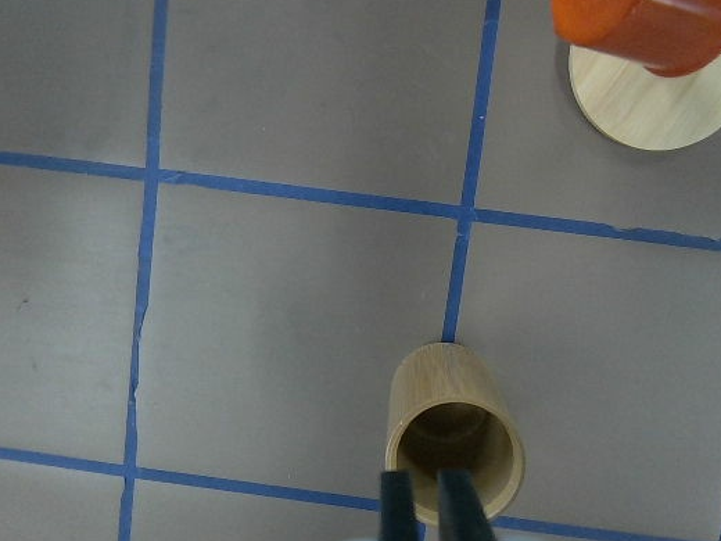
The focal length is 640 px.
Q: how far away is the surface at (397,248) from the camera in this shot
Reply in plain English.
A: The surface at (397,248) lies at roughly 0.485 m from the camera.
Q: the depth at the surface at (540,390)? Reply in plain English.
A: Seen from the camera, the surface at (540,390) lies at a depth of 0.493 m.
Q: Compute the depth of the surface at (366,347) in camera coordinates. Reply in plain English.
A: The image puts the surface at (366,347) at a depth of 0.498 m.
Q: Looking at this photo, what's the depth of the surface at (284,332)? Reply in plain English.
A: The distance between the lens and the surface at (284,332) is 0.501 m.
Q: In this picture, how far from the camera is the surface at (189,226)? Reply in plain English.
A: The z-distance from the camera to the surface at (189,226) is 0.495 m.
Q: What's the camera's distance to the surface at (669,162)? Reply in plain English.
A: The camera depth at the surface at (669,162) is 0.463 m.
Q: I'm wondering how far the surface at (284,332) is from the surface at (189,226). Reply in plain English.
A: Going straight from the surface at (189,226) to the surface at (284,332) covers 0.109 m.
